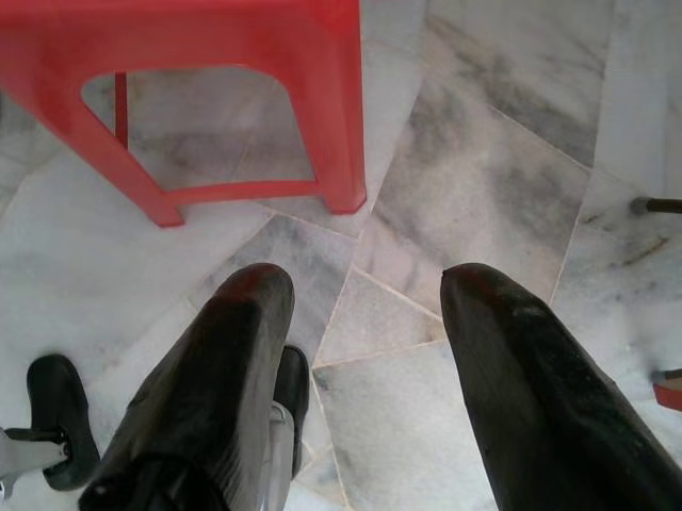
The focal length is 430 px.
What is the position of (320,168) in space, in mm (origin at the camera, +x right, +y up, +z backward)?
(-25, 97, -497)

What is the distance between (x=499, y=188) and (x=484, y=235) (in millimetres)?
82

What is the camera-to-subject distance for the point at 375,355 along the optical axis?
2.124 feet

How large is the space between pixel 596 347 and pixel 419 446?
1.023ft

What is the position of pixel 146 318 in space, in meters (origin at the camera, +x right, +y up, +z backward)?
(-0.294, -0.100, -0.651)

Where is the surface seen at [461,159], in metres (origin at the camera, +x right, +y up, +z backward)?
(0.194, 0.151, -0.696)

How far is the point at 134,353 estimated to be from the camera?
25.35 inches

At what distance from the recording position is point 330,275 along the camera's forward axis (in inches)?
26.09

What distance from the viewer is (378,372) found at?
0.644 metres

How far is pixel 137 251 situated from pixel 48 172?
7.68 inches

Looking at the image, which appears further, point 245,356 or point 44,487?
point 44,487

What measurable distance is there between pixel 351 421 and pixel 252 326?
2.009 feet

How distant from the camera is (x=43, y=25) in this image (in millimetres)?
247

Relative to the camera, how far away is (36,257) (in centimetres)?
66.1

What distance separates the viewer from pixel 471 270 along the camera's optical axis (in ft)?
0.310

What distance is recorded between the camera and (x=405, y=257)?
0.670m

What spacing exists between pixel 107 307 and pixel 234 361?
2.241 ft

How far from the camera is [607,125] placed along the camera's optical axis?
0.714 metres

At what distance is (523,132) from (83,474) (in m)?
0.843

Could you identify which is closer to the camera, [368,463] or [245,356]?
[245,356]
